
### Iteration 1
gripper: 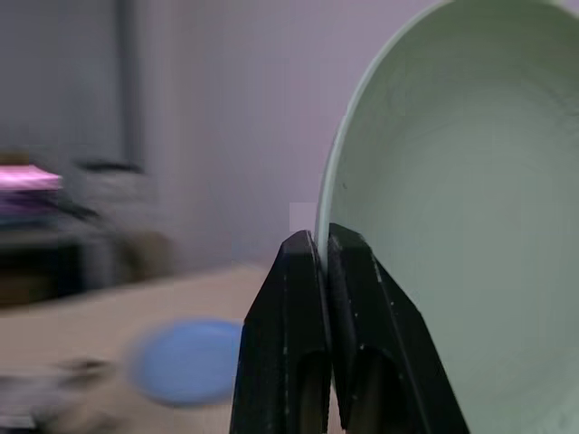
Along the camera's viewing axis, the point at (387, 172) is 11.6 centimetres out.

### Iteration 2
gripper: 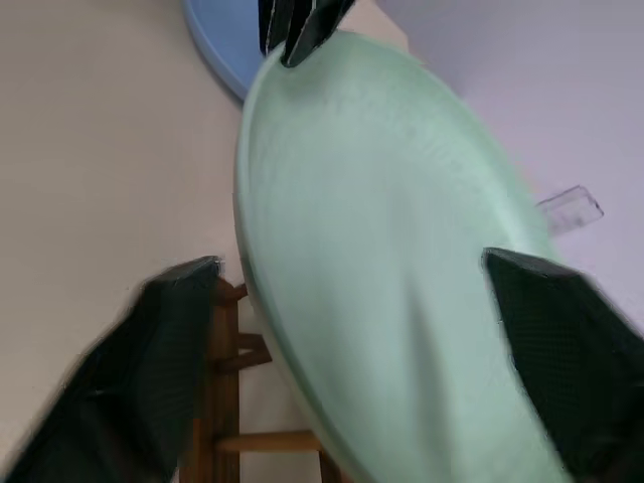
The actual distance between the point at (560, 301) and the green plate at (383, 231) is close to 9.2 centimetres.
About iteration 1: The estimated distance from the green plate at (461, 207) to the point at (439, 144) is 2.4 centimetres.
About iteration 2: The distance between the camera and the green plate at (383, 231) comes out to 16.1 centimetres.
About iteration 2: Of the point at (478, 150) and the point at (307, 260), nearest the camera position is the point at (307, 260).
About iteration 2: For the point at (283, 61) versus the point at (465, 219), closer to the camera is the point at (283, 61).
